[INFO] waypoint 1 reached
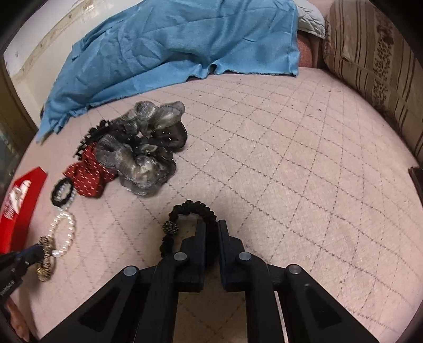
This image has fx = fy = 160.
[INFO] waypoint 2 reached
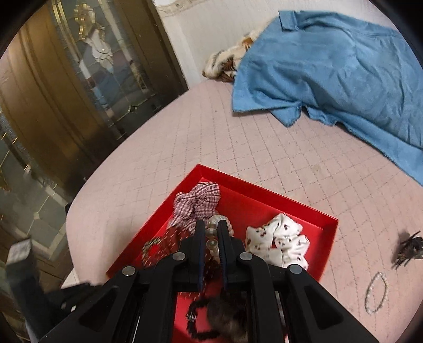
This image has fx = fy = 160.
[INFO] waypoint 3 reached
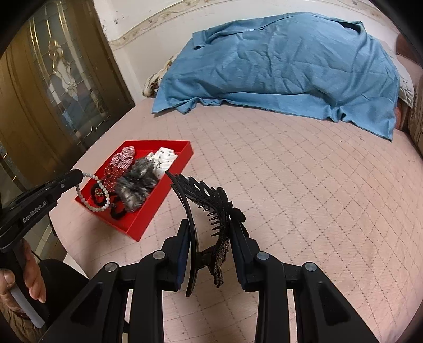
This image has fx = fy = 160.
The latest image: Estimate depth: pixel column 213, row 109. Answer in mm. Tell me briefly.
Maybe 535 millimeters.

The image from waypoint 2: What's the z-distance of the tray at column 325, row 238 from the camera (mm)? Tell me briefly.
Looks like 166 millimeters.

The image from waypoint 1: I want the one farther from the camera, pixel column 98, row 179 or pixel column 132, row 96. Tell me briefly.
Pixel column 132, row 96 sits farther back.

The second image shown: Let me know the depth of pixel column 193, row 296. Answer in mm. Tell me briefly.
The camera is 168 millimeters from pixel column 193, row 296.

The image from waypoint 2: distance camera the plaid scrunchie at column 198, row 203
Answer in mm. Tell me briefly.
Approximately 226 millimeters.

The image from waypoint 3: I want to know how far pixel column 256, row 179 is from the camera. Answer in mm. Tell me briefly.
Pixel column 256, row 179 sits about 289 millimeters away.

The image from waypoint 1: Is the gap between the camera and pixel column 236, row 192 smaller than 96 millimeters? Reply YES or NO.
NO

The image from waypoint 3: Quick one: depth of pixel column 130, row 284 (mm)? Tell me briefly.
It's 61 millimeters away.

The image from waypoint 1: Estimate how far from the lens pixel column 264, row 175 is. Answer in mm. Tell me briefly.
Maybe 153 millimeters.

